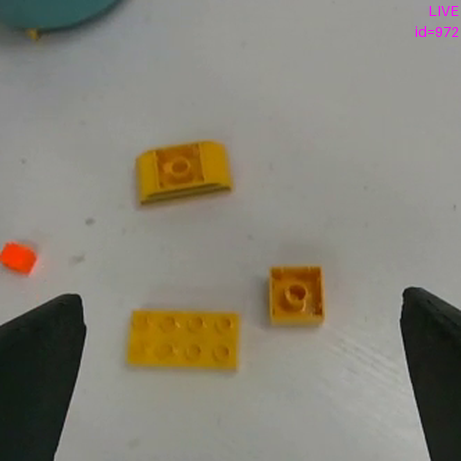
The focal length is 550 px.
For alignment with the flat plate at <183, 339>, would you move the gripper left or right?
left
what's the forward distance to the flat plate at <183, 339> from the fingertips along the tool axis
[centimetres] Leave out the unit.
7.5
